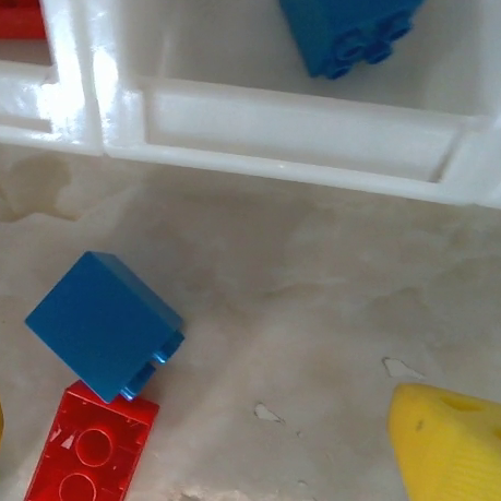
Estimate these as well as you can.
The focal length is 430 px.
Question: If the photo is trimmed a little at a time from the bottom, which of the blue lego seen at (107, 324) or the red lego seen at (93, 448) gets cut off first?
[a] the red lego [b] the blue lego
Answer: a

Question: Splitting the image down the middle, would the right piece hold more or less of the red lego seen at (93, 448) than the left piece?
[a] more [b] less
Answer: b

Question: Would the red lego seen at (93, 448) be right of centre in a horizontally flipped copy of this image?
[a] yes [b] no
Answer: a

